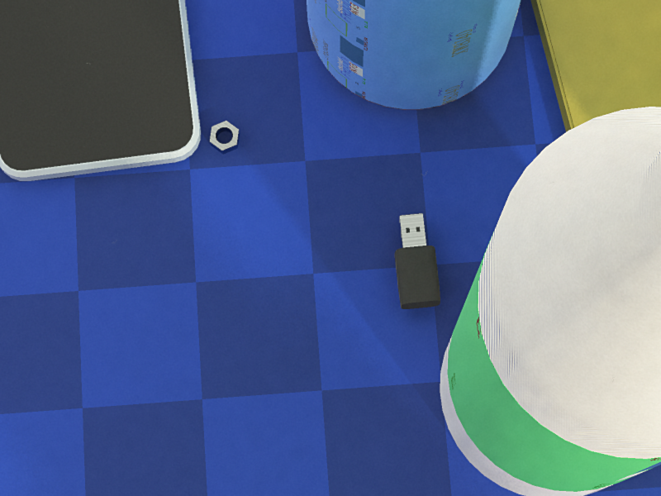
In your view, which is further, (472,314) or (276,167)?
(276,167)

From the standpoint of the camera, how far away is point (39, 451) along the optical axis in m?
0.506

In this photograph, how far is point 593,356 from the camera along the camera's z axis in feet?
1.000

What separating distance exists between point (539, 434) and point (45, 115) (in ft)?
0.776

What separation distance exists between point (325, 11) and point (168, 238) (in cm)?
10.2

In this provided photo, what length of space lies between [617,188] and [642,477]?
23.8 cm

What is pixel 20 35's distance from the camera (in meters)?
0.532

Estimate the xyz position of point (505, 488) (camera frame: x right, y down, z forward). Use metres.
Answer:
(0.059, 0.081, 0.502)

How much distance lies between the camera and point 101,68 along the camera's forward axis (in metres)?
0.529

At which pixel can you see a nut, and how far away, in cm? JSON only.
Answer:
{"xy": [220, 130], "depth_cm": 52.9}

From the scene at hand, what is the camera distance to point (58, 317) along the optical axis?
20.34 inches

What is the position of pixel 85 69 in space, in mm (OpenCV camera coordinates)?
(-87, -64, 529)

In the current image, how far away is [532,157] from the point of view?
52.8cm

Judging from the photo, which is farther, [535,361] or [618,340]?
[535,361]

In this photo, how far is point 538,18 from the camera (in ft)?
1.758

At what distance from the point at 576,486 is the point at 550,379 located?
13.3 cm

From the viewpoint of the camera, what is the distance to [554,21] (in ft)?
1.736
